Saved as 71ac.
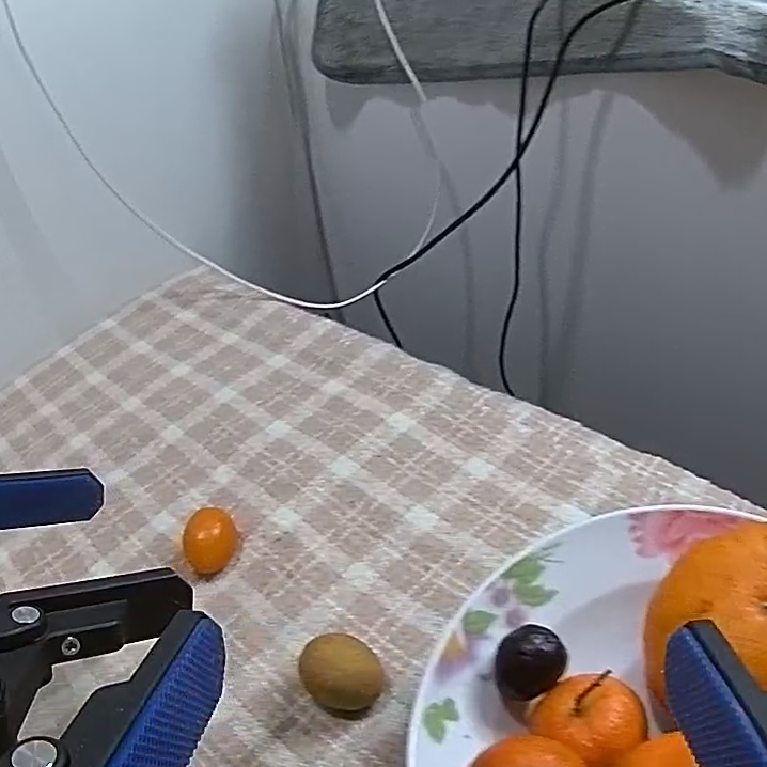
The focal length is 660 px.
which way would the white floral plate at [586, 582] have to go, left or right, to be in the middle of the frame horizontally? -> Left
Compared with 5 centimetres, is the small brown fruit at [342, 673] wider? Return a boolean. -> False
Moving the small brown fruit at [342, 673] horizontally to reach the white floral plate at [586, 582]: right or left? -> Right
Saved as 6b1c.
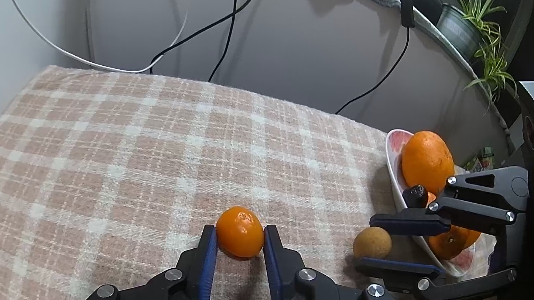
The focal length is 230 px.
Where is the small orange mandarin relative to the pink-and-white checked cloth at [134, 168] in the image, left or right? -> Right
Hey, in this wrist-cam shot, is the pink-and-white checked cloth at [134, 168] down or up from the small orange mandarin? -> Up
